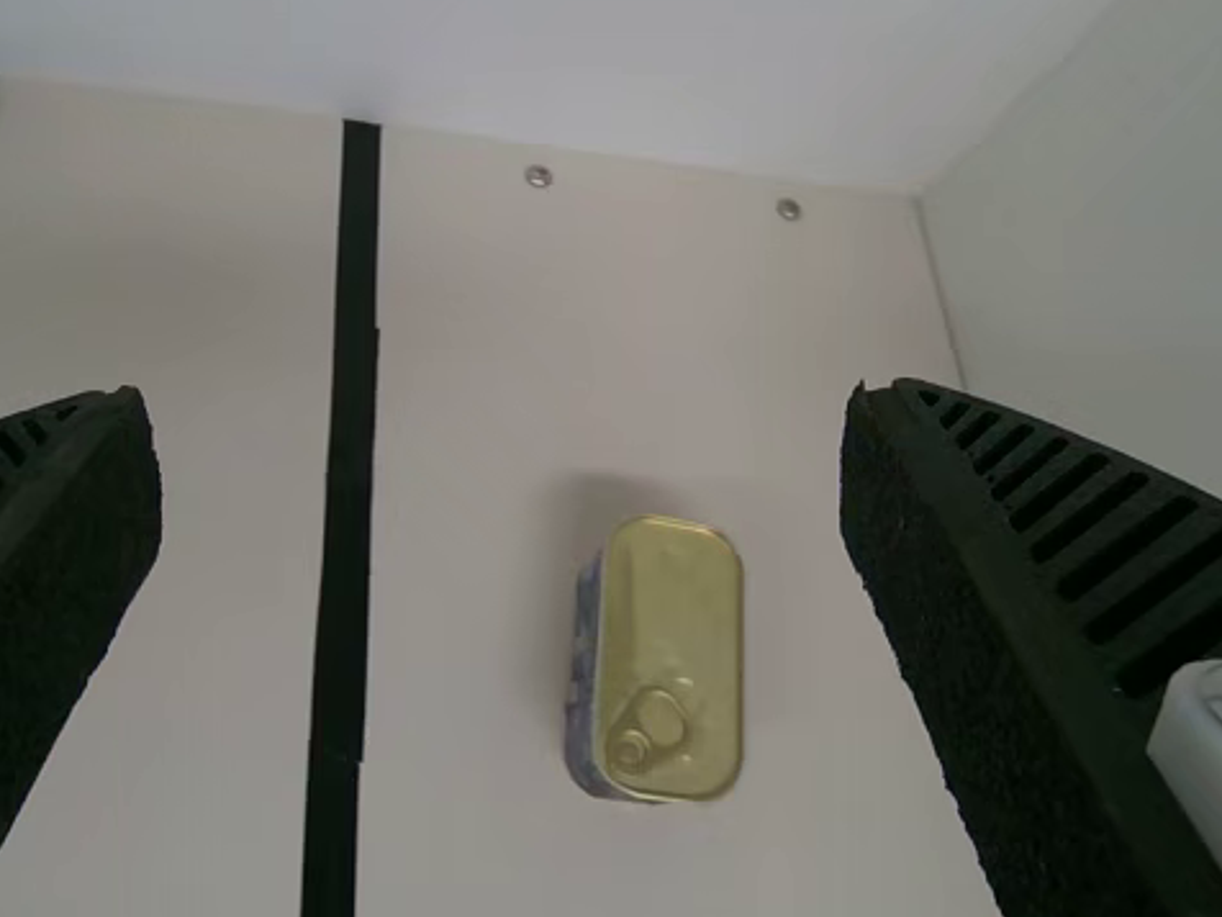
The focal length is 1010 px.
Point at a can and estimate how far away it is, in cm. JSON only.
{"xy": [653, 710], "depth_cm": 35.7}
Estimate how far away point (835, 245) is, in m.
0.55
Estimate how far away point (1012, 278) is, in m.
0.50
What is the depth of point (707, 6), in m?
0.45
